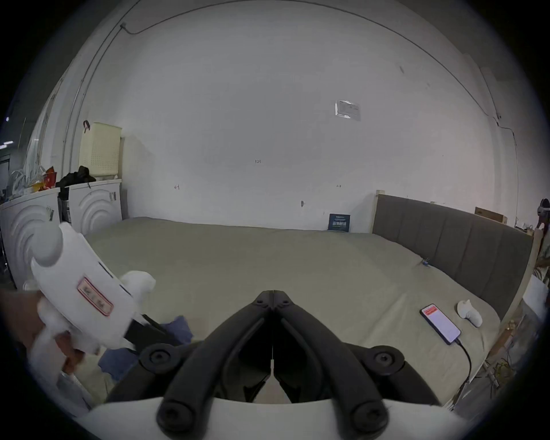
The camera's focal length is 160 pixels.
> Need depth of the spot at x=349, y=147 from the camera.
1075 millimetres
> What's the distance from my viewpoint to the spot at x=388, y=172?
1114 millimetres
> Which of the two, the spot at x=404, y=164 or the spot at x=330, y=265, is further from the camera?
the spot at x=404, y=164
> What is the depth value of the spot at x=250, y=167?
1097 millimetres
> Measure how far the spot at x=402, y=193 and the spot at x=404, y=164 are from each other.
272 millimetres
